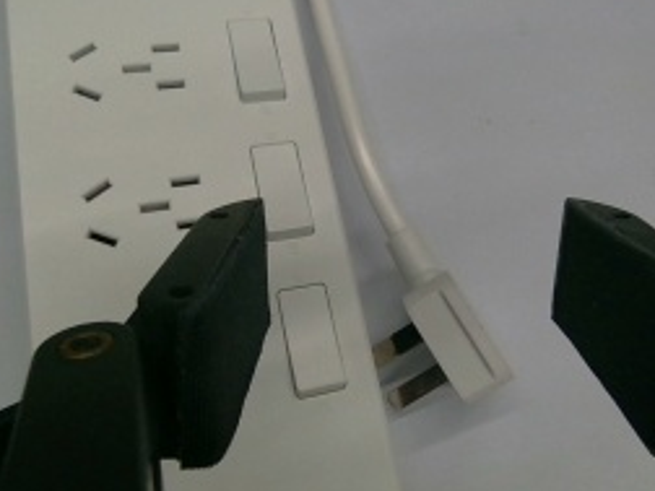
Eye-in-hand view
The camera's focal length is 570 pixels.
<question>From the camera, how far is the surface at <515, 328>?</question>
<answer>The distance between the lens and the surface at <515, 328> is 189 millimetres.</answer>
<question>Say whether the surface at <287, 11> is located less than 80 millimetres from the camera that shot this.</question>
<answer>no</answer>
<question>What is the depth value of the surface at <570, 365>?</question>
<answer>The surface at <570, 365> is at a depth of 188 millimetres.</answer>
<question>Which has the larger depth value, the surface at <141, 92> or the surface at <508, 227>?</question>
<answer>Of the pair the surface at <141, 92> and the surface at <508, 227>, the one farther out is the surface at <508, 227>.</answer>
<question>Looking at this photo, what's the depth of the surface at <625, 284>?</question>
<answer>Looking through the camera, the surface at <625, 284> is about 84 millimetres away.</answer>
